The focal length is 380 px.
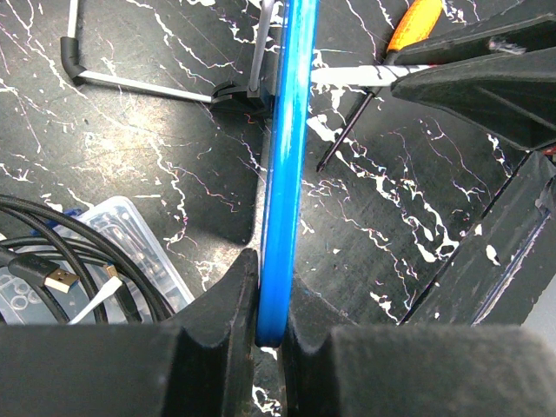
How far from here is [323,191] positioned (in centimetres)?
31.8

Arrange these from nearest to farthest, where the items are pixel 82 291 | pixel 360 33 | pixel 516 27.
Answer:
pixel 516 27, pixel 82 291, pixel 360 33

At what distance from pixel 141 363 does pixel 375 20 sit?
0.365m

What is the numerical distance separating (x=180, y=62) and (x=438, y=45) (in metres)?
0.180

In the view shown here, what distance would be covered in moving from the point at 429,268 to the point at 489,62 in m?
0.237

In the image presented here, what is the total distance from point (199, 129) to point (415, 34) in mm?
202

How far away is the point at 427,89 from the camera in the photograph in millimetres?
180

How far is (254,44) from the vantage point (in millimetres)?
294

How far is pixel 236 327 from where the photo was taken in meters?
0.076

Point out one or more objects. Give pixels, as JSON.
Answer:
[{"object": "clear plastic tray", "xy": [136, 233]}, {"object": "wire stand", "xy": [135, 82]}]

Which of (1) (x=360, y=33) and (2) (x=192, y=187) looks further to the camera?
(1) (x=360, y=33)

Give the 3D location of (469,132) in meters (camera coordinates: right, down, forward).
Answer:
(0.189, -0.075, 0.373)

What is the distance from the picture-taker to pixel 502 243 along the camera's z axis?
39.2cm

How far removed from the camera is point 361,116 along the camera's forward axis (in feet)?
1.082

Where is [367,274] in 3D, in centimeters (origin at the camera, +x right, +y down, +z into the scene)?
(8.0, 5.9, 33.5)

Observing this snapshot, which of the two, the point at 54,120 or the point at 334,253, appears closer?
the point at 54,120

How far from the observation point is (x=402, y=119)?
34.5 centimetres

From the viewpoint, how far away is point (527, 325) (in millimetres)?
406
